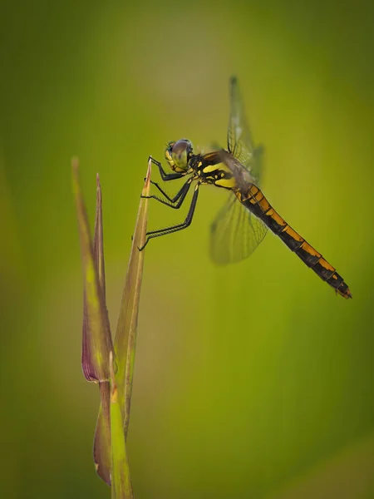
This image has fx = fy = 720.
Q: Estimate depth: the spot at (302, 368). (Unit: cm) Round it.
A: Roughly 10 centimeters.
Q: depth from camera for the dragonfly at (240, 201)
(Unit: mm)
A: Its depth is about 96 millimeters.
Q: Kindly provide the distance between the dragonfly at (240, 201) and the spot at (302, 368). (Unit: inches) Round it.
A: 1 inch
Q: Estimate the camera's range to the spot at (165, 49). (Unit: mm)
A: Somewhere near 97 millimeters.
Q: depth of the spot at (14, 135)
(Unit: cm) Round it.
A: Close to 9 centimeters.
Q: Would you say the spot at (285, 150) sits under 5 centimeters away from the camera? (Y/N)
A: N
